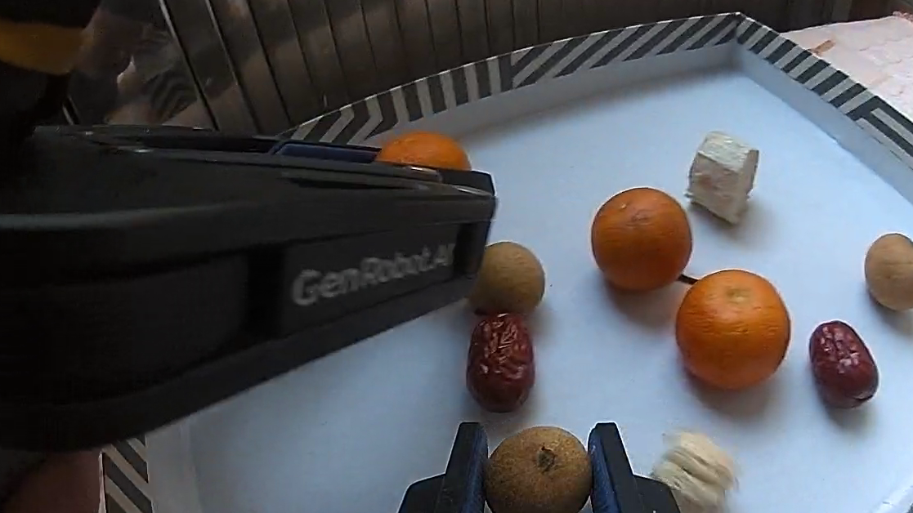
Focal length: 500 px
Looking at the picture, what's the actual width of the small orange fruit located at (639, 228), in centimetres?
It's about 3.1cm across.
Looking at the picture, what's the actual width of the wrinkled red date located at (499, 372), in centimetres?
It's about 1.8cm across.
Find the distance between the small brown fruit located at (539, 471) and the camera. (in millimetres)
About 104mm.
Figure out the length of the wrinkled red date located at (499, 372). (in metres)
0.027m, roughly.
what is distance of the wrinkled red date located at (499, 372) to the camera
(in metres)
About 0.132m from the camera.
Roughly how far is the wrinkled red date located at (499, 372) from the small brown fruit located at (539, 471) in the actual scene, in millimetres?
Roughly 35mm.
